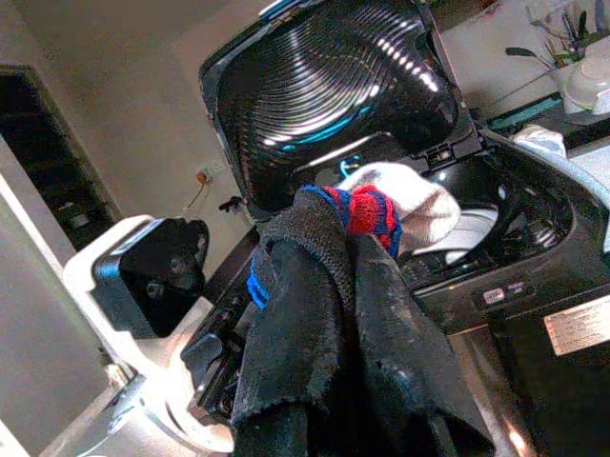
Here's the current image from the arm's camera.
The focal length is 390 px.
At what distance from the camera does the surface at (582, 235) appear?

0.372m

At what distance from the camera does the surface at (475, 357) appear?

0.400m

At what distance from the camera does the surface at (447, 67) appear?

0.679m

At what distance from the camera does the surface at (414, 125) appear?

0.685m

